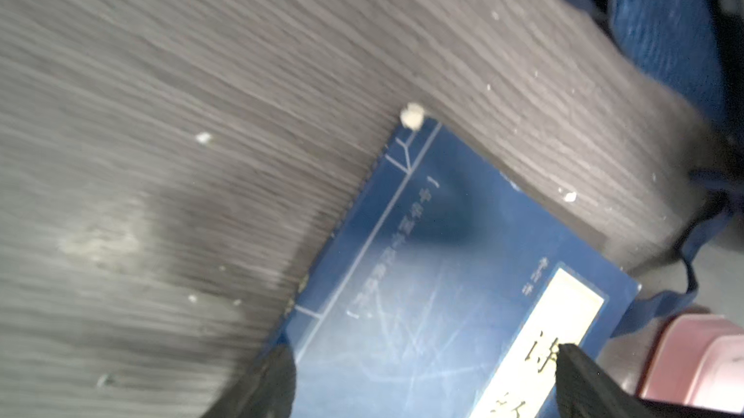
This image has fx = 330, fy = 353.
Robot, how far forward along the gripper's pointing direction is the thick blue book near (449, 287) from your fingertips (mm)? about 26 millimetres
From the wrist camera view, is the thick blue book near (449, 287) on the gripper's left side? no
Quick one: in the hand's frame, is the thick blue book near (449, 287) up or down from the tool line, and how far (mm)? 4 millimetres up
